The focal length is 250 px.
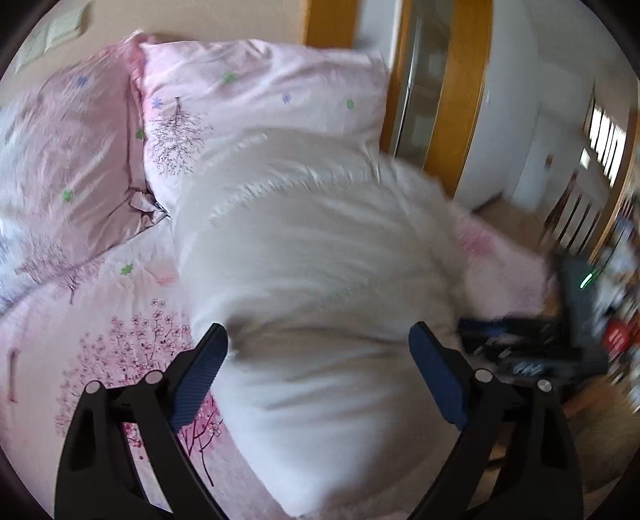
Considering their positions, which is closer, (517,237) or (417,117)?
(417,117)

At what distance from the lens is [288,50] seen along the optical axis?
1.000ft

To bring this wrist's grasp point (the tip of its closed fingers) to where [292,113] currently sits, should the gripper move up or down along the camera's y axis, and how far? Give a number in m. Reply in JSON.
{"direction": "up", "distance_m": 0.289}

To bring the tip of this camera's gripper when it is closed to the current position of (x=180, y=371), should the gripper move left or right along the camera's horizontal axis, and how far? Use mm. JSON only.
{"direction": "left", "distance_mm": 49}

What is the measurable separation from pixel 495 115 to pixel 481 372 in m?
2.133

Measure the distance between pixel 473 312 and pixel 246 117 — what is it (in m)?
0.453

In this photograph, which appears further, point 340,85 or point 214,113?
point 340,85

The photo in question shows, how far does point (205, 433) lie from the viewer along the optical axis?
148mm

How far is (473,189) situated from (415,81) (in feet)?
3.585

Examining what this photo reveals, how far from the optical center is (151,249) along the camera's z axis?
315mm

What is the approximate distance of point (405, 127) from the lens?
131.1cm

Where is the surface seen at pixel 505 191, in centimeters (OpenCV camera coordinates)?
(273.7, -101.6, 278.4)

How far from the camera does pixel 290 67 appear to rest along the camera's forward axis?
32.4cm

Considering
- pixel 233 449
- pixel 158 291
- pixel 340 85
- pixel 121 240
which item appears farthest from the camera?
pixel 340 85

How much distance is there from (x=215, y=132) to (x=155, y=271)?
0.234 metres

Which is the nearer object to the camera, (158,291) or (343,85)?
(158,291)

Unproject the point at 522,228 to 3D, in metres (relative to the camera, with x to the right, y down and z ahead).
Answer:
(2.668, -0.413, 2.409)

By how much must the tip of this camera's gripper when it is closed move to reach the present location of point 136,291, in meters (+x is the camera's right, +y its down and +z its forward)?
(-0.238, 0.006, 0.121)

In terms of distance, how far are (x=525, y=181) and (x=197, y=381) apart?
464.9cm

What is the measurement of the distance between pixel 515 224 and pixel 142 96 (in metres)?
3.579

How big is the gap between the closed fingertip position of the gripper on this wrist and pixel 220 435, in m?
0.137

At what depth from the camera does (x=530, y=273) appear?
36.4cm

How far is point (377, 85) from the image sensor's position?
441 mm

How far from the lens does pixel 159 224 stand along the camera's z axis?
1.183ft

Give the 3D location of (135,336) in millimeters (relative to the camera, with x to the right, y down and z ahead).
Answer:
(-205, 84, 204)

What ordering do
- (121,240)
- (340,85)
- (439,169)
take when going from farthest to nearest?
(439,169) → (340,85) → (121,240)

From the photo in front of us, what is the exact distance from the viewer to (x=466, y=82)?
1047mm
